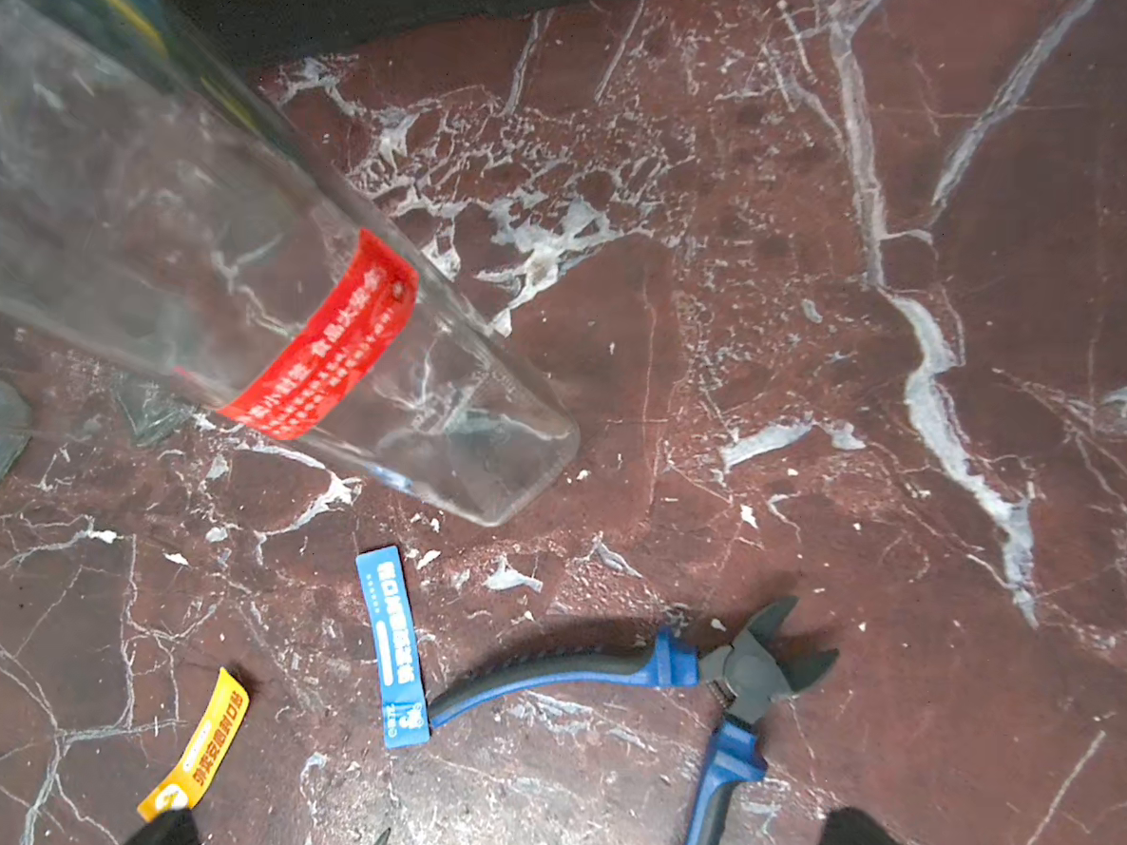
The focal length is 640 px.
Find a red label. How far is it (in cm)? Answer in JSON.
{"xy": [364, 313], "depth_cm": 14.1}
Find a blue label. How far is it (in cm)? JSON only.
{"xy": [383, 578], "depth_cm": 29.0}
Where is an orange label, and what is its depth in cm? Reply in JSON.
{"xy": [174, 784], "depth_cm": 31.9}
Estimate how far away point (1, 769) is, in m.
0.361
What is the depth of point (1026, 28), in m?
0.230
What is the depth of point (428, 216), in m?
0.303
